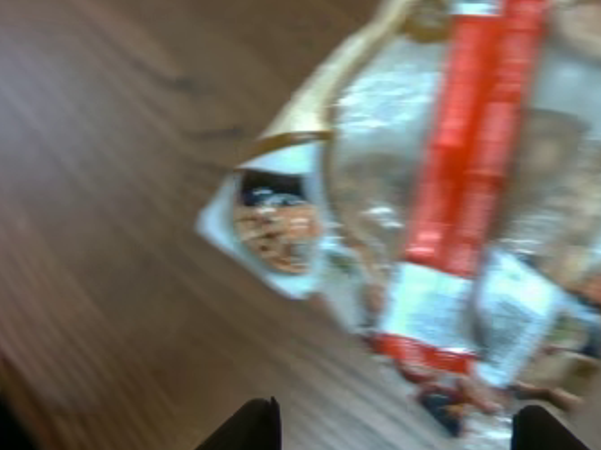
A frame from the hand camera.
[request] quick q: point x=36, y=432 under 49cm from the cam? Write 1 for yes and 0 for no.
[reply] 1
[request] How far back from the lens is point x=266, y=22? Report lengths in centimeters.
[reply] It's roughly 26.3cm from the lens.
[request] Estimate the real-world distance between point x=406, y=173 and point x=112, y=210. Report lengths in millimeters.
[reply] My estimate is 170mm.
